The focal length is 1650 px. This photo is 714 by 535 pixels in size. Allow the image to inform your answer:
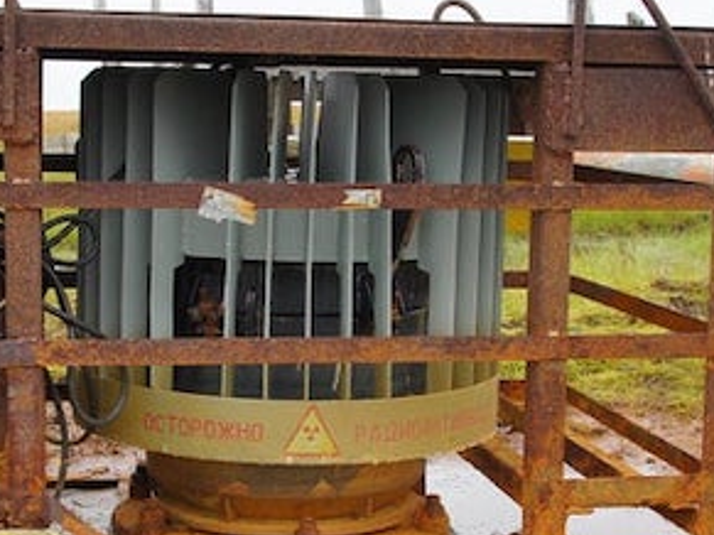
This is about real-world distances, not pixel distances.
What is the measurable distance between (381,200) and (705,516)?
1.35 metres

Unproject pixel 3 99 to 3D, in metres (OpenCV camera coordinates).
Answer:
(-0.86, -0.41, 4.03)

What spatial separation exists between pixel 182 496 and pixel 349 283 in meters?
0.94

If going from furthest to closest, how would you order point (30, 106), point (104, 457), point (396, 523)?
point (104, 457) > point (396, 523) > point (30, 106)

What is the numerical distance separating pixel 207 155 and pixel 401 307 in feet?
2.36

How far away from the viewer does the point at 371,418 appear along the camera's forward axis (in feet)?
15.1

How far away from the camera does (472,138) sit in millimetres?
4757

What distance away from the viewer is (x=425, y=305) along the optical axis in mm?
4906

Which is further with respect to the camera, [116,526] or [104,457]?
[104,457]

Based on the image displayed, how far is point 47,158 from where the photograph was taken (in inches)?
231

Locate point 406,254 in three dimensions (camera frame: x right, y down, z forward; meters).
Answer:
(0.14, -0.04, 4.74)

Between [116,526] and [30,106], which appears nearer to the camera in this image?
[30,106]

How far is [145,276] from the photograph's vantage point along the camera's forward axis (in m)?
4.68

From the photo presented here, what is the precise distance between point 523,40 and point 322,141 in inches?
30.6

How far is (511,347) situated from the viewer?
436cm

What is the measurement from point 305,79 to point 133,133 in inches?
22.7

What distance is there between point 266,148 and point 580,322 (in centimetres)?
520

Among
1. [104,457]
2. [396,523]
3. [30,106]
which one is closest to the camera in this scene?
[30,106]

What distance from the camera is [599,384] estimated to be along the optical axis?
26.9 feet

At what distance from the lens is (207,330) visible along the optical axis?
4.71 metres

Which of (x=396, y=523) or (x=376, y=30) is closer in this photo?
(x=376, y=30)

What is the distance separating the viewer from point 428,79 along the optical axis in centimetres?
468

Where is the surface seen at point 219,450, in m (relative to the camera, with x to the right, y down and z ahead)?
(-0.38, 0.51, 4.56)
